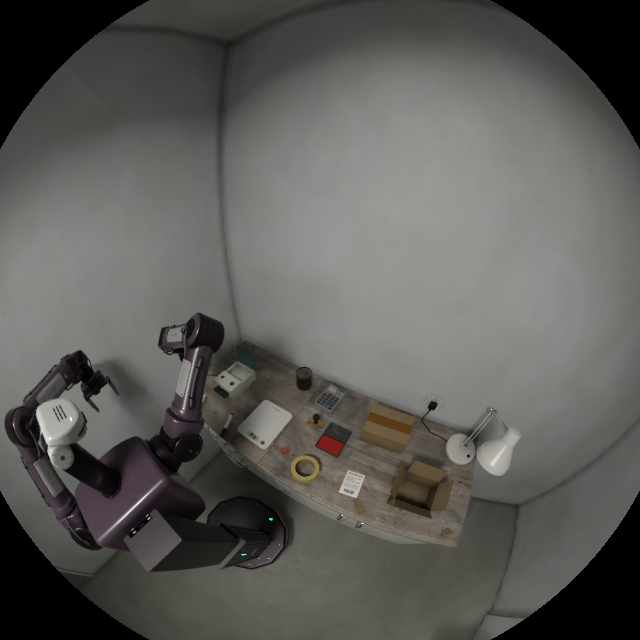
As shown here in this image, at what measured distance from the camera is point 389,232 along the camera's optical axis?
2.089 feet

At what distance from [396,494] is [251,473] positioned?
4.177ft

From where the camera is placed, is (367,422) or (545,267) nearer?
(545,267)

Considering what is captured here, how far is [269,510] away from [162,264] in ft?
4.846

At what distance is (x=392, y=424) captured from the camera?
0.811 m

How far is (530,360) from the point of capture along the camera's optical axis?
53.5 cm

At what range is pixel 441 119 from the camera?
363 millimetres

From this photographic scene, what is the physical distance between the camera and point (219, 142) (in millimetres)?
731

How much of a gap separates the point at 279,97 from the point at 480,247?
2.958 ft

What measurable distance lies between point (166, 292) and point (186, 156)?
0.627 m

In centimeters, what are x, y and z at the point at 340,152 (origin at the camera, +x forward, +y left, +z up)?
(56.7, -6.7, 54.8)

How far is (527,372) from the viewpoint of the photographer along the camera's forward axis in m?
0.556

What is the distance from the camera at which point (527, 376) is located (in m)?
0.561

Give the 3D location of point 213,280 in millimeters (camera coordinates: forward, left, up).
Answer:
(1058, 567, 210)

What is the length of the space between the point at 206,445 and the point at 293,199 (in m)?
1.703

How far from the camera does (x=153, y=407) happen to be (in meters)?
0.868

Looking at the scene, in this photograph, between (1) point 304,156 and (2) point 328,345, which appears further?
(2) point 328,345

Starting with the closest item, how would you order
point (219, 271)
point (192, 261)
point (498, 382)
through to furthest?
1. point (498, 382)
2. point (192, 261)
3. point (219, 271)

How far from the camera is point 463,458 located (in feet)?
2.297

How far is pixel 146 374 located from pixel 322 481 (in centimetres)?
93.9

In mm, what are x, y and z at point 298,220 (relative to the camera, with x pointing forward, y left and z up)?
(777, 83, 382)

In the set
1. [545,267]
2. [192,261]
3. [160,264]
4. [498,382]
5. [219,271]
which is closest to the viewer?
[545,267]

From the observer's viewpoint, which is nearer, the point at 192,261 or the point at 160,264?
the point at 160,264
